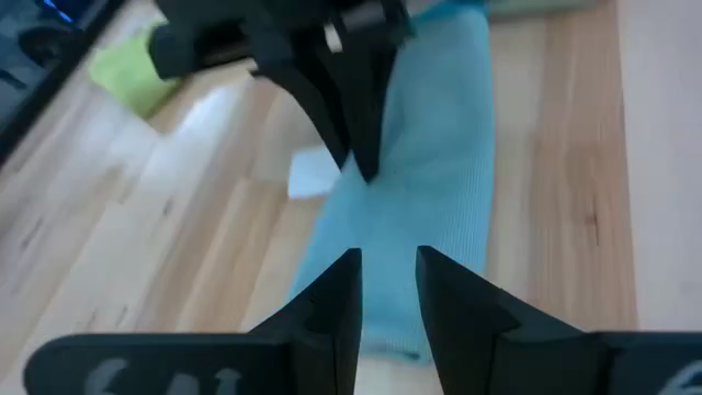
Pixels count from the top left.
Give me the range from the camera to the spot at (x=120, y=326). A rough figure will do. roughly 224 mm
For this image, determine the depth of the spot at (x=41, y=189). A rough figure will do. roughly 346 mm
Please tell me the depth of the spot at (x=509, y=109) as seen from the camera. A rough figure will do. roughly 196 mm
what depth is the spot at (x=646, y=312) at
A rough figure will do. roughly 133 mm
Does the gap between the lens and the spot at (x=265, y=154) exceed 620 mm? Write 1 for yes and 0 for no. 0
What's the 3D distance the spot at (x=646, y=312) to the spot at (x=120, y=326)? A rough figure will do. roughly 278 mm
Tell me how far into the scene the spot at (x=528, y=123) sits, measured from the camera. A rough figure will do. roughly 188 mm
